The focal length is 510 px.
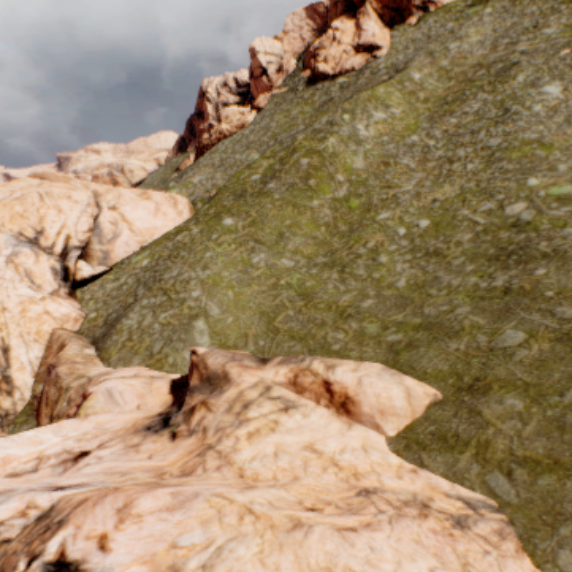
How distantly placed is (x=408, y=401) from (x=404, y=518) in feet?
23.1

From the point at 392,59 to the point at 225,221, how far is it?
41.6 metres

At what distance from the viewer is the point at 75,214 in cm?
4078

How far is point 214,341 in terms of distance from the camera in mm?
28351

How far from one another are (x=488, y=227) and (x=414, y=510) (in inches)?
856

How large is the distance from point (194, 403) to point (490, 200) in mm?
23433

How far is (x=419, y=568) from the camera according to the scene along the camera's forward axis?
9750mm

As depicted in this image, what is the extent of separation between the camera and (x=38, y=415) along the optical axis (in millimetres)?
27575

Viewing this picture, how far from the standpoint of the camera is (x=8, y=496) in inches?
524

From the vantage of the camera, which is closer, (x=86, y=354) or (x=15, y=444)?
(x=15, y=444)

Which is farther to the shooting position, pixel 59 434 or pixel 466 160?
pixel 466 160

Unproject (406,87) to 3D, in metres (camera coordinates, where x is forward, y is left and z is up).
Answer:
(53.93, -12.26, 20.10)

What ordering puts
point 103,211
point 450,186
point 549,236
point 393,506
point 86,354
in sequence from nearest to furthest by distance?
point 393,506
point 549,236
point 86,354
point 450,186
point 103,211

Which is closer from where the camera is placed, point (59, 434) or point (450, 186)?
point (59, 434)

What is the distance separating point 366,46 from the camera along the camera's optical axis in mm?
72904

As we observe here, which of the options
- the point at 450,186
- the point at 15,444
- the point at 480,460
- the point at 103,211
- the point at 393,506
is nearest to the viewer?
the point at 393,506

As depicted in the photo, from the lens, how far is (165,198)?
4845cm

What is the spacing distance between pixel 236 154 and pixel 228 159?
1248mm

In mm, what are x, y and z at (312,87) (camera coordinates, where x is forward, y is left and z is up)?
(76158, -3800, 28544)

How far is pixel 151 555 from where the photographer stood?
9457mm

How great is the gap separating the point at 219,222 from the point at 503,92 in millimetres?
27773

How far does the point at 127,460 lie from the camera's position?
17355 mm

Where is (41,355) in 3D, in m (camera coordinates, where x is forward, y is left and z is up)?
(32.57, 16.03, -4.63)
